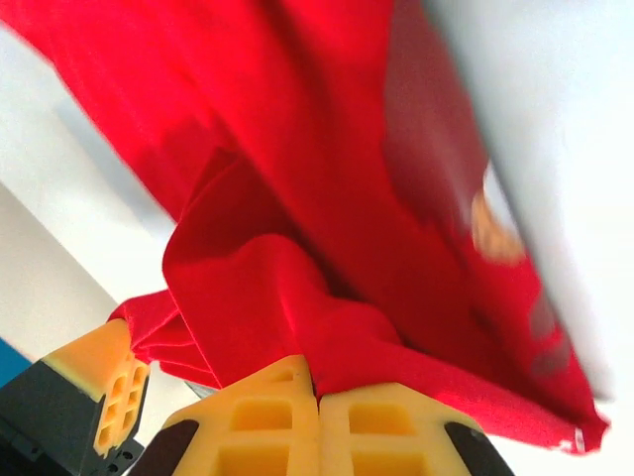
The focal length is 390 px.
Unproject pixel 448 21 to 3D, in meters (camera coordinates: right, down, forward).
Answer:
(0.033, -0.054, 0.096)

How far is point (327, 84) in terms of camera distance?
0.372ft

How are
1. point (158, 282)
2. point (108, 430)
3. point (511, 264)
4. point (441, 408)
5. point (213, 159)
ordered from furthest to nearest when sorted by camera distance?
point (158, 282) → point (108, 430) → point (213, 159) → point (511, 264) → point (441, 408)

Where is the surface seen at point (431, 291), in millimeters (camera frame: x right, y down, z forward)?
(40, 18, 135)

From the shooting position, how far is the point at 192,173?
0.19 m

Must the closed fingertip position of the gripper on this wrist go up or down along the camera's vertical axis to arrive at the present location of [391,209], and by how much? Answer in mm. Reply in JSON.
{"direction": "up", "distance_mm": 43}

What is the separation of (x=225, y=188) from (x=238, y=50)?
50 millimetres

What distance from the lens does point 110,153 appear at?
0.823 feet

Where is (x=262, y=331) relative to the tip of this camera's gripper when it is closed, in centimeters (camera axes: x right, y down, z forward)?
(-1.9, -0.3, 3.3)

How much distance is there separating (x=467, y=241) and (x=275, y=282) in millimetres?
61

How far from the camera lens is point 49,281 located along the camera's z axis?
565 millimetres

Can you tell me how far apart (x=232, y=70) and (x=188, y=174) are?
0.08 m

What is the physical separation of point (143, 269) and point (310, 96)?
1.083ft

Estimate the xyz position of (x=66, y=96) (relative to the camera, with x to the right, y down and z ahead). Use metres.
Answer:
(-0.150, -0.086, 0.233)

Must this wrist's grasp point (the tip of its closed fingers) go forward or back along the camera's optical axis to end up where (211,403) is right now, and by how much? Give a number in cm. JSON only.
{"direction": "back", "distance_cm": 2.5}

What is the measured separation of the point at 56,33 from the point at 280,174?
0.14 meters

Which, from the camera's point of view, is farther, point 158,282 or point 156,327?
point 158,282

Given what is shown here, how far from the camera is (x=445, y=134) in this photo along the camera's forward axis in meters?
0.11

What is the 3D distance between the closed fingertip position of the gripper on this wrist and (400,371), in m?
0.02

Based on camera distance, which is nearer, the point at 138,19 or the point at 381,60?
the point at 381,60

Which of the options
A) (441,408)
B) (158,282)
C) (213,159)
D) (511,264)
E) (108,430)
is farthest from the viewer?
(158,282)

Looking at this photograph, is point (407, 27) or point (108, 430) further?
point (108, 430)

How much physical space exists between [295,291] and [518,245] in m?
0.07

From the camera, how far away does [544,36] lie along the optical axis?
0.09m

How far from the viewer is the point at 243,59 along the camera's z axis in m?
0.12

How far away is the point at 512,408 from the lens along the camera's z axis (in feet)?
0.41

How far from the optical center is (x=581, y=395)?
14.3 cm
